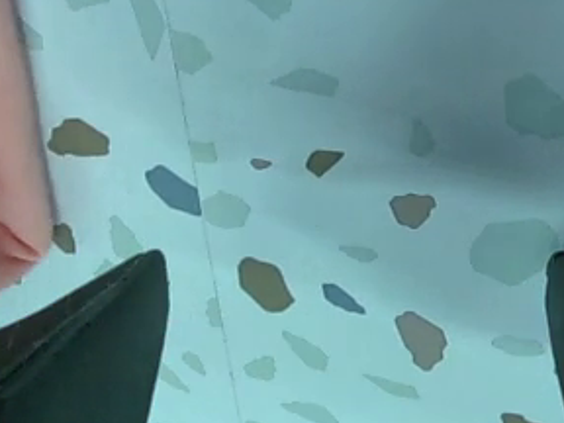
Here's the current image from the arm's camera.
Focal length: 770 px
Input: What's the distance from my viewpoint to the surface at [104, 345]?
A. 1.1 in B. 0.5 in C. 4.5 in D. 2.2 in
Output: C.
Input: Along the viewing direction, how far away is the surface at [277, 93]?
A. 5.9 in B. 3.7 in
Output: A.
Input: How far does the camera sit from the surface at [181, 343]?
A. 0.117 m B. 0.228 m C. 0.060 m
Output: B.
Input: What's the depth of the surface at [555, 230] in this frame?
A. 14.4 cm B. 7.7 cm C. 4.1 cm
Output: A.
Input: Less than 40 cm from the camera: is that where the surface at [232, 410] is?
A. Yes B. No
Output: A.
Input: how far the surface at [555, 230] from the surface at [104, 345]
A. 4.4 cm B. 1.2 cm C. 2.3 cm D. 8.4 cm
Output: D.
